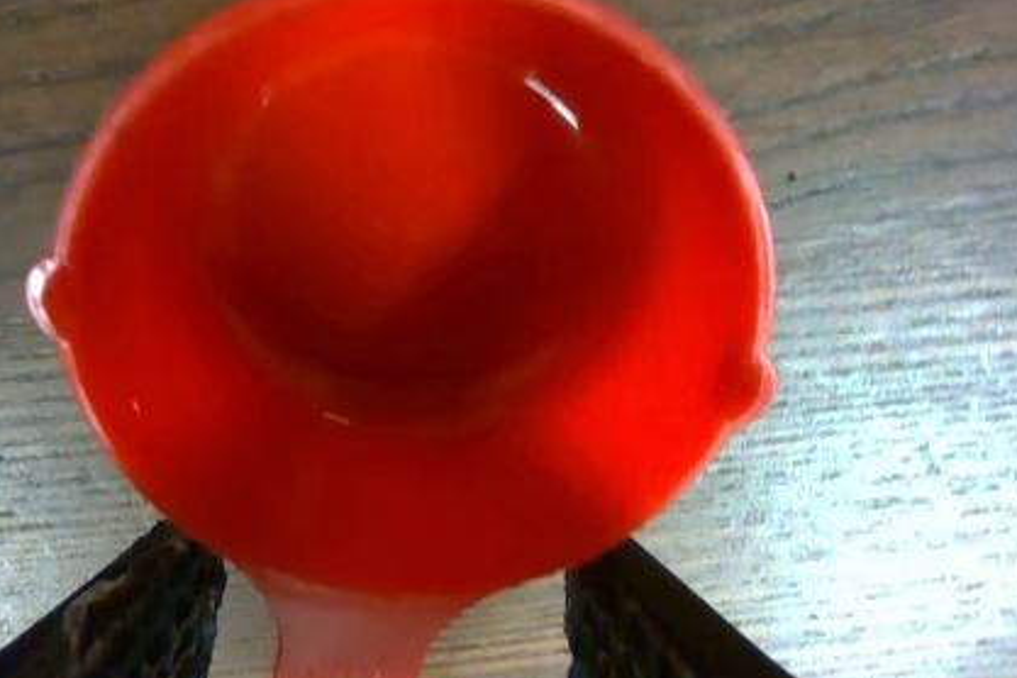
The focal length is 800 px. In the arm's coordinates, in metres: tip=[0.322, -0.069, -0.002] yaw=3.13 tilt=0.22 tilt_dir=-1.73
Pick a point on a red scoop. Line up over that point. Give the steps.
Red scoop: pixel (408, 276)
Where the gripper would land: (401, 557)
Gap right in the image ≈ 0.001 m
Gap up in the image ≈ 0.034 m
Image right, in the arm's axes = (cos(yaw), sin(yaw)) = (cos(3.13), sin(3.13)) = (-1.000, 0.012)
Image up, in the arm's axes = (-sin(yaw), cos(yaw)) = (-0.012, -1.000)
Move = gap right × image right + gap up × image up = 0.001 × (-1.000, 0.012) + 0.034 × (-0.012, -1.000) = (-0.001, -0.034) m
Target = tip + move = (0.322, -0.069) + (-0.001, -0.034) = (0.321, -0.103) m
Length of the move = √((-0.001)² + (-0.034)²) = 0.034 m
Lined up before moving (within 0.02 m)? 0.034 ≥ 0.02, so no
